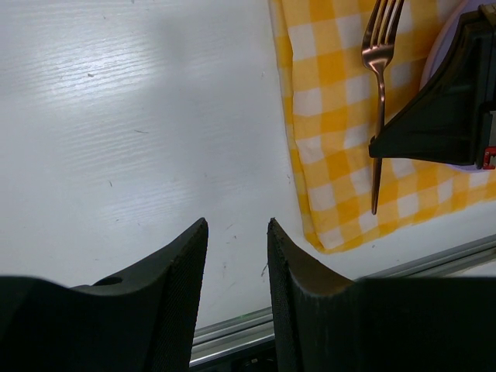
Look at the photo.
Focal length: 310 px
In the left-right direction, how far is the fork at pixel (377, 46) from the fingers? Right: 110 mm
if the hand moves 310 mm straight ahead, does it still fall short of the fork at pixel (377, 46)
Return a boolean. False
